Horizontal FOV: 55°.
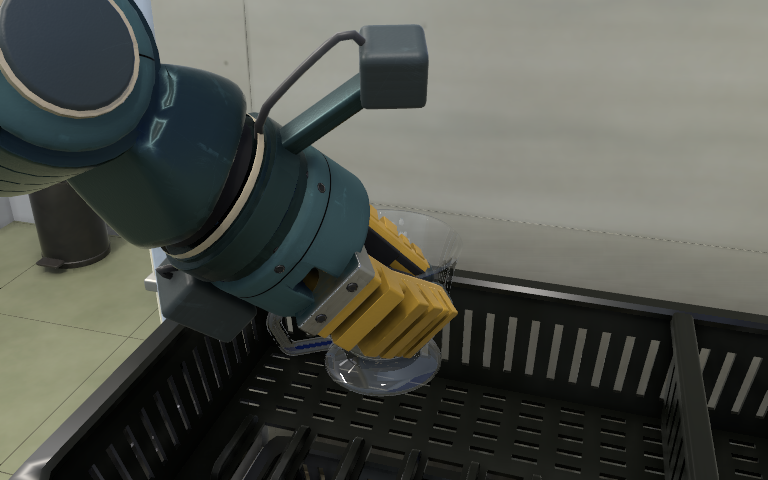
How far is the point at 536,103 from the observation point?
1.696 ft

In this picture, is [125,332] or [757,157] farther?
[125,332]

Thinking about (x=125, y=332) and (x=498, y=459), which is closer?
(x=498, y=459)

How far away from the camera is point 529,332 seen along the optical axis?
1.774ft

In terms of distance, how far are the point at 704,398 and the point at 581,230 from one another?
164 millimetres

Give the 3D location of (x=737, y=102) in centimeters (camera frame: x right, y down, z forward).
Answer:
(23.3, -9.1, 48.2)

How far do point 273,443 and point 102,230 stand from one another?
2295 millimetres

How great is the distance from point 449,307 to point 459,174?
0.23 metres

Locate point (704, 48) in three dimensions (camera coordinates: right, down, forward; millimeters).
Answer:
(207, -124, 473)

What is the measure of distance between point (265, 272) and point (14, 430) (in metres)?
2.00

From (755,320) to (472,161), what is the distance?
224 millimetres

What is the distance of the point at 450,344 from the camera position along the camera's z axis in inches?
22.05

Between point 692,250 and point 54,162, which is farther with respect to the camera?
point 692,250

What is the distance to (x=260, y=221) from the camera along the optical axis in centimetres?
26.4

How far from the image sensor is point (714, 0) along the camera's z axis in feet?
1.51

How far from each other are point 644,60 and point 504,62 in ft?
0.30

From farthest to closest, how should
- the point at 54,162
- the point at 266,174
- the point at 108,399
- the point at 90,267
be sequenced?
the point at 90,267
the point at 108,399
the point at 266,174
the point at 54,162

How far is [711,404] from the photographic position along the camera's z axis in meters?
0.59

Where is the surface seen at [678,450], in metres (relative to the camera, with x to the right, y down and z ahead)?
(0.180, 0.129, 0.448)

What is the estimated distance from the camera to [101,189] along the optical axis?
0.858ft

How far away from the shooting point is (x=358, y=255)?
290mm

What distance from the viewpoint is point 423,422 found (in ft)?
1.72

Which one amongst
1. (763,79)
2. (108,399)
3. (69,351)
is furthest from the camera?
(69,351)
